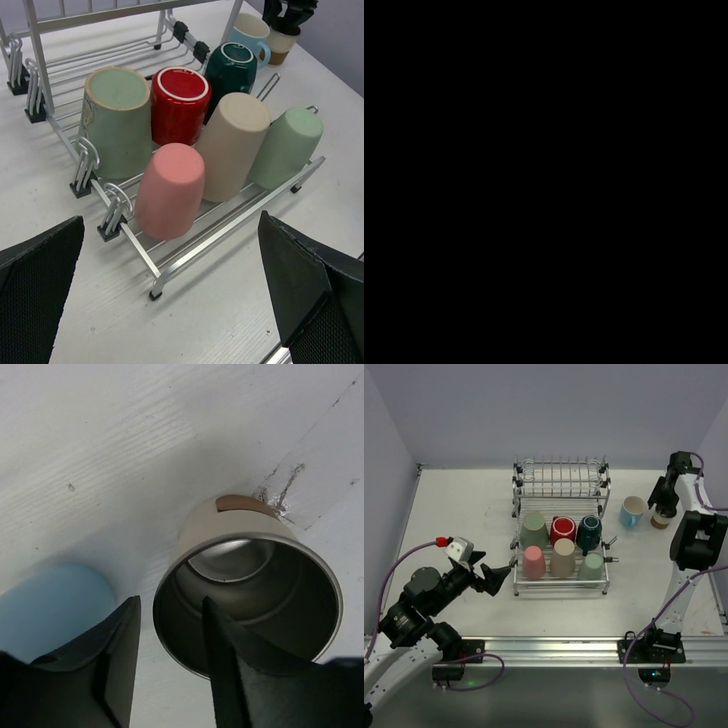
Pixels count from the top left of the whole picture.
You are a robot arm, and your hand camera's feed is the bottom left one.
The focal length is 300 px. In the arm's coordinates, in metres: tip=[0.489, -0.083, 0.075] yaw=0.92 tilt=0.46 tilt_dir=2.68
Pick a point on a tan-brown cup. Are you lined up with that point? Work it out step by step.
Tan-brown cup: pixel (249, 584)
Going straight down, the gripper lands at: (169, 586)
Gap right in the picture ~ 0.046 m
Gap up in the picture ~ -0.017 m
Picture right, in the arm's axes = (cos(yaw), sin(yaw)) = (cos(0.92), sin(0.92)) = (0.606, 0.796)
Picture up, in the arm's axes = (-sin(yaw), cos(yaw)) = (-0.796, 0.606)
Move = gap right * picture right + gap up * picture up = 0.046 * (0.606, 0.796) + (-0.017) * (-0.796, 0.606) = (0.041, 0.026) m
Goal = tip + move = (0.489, -0.083) + (0.041, 0.026) = (0.530, -0.057) m
Distance to move = sqrt(0.041**2 + 0.026**2) = 0.049 m
Lined up (within 0.02 m)? 0.049 >= 0.02, so no
